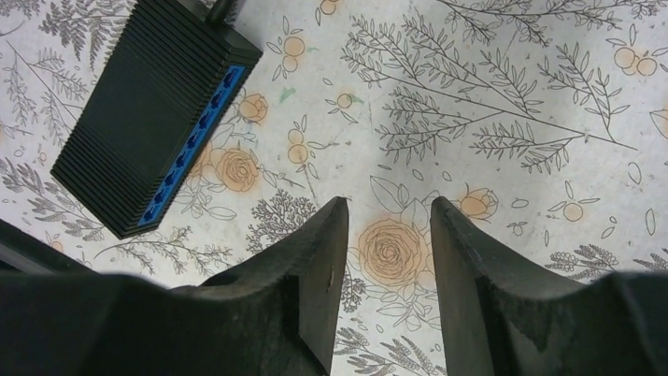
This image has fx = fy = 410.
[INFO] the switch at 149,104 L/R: left
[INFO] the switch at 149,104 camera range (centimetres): 23
